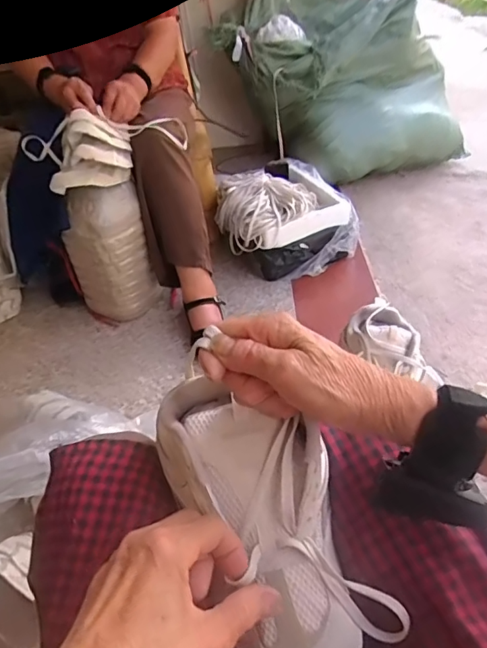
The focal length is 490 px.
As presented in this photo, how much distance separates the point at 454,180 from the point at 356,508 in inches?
62.84

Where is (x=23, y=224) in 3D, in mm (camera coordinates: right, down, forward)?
(-501, -227, 1127)

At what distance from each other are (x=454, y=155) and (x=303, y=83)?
27.04 inches

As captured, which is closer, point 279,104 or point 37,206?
point 37,206

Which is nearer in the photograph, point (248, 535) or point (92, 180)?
point (248, 535)

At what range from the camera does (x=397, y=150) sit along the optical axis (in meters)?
1.585

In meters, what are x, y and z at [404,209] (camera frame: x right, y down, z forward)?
(0.507, -0.363, 1.533)

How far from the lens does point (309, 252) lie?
1.253 metres

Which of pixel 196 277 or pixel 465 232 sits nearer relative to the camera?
pixel 196 277

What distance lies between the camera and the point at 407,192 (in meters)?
1.590

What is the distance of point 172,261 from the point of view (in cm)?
113.7

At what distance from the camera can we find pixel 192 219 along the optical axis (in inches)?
42.47

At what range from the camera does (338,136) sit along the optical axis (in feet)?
4.862

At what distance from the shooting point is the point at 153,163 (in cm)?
105.7

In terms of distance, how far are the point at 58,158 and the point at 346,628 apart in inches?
39.44

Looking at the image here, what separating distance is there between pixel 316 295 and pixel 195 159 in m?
0.487

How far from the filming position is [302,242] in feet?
4.073

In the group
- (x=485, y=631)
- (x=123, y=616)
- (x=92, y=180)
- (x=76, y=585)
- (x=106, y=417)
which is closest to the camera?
(x=123, y=616)

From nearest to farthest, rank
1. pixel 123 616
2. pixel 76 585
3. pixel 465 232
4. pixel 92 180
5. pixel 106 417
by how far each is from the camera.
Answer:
pixel 123 616, pixel 76 585, pixel 106 417, pixel 92 180, pixel 465 232

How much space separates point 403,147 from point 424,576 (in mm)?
1531

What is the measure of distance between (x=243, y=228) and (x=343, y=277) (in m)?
0.305

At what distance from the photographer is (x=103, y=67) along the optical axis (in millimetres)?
1127

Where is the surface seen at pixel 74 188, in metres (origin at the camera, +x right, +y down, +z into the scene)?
(-0.344, -0.277, 1.006)
